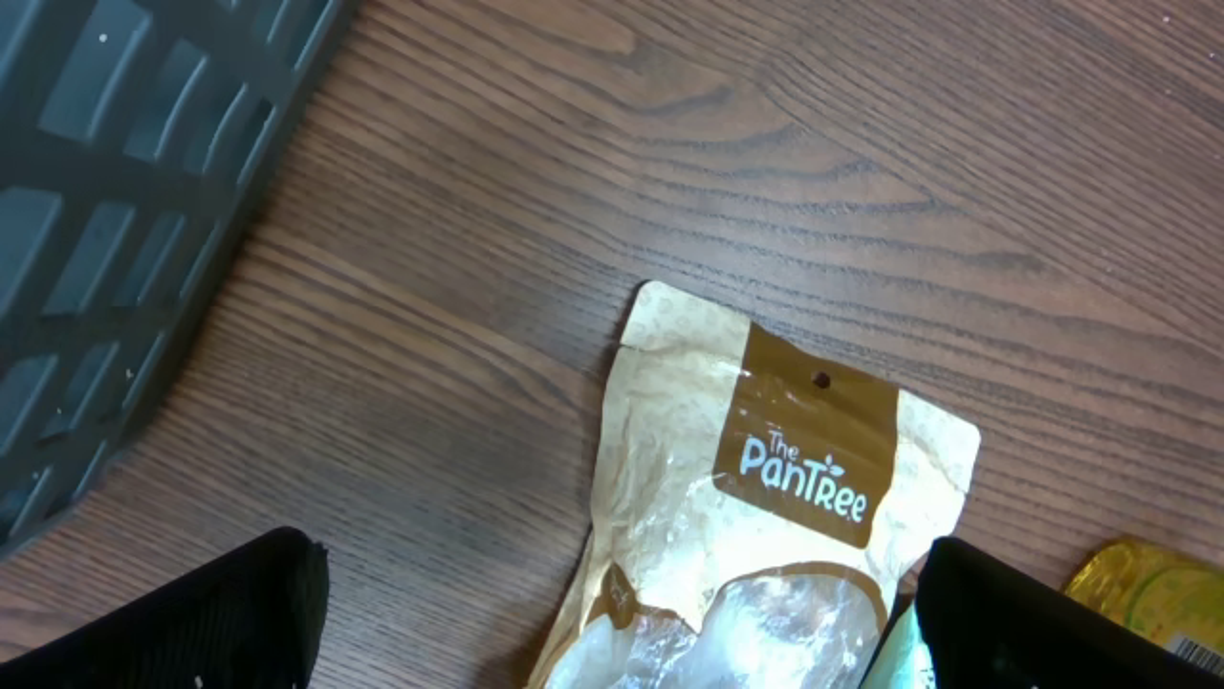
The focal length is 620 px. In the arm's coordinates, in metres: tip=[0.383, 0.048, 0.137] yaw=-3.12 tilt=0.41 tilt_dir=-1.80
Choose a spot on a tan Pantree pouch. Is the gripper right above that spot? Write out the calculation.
Tan Pantree pouch: pixel (785, 471)
Where the gripper would land: (570, 412)
Gap right in the image ≈ 0.073 m
Gap up in the image ≈ -0.017 m
Image right, in the arm's axes = (cos(yaw), sin(yaw)) = (cos(-3.12), sin(-3.12)) = (-1.000, -0.022)
Image up, in the arm's axes = (-sin(yaw), cos(yaw)) = (0.022, -1.000)
Move = gap right · image right + gap up · image up = 0.073 · (-1.000, -0.022) + (-0.017) · (0.022, -1.000) = (-0.073, 0.015) m
New position = tip + move = (0.383, 0.048) + (-0.073, 0.015) = (0.310, 0.063) m
Distance to move = √((-0.073)² + 0.015²) = 0.075 m
Lined up (within 0.02 m)? 0.075 ≥ 0.02, so no
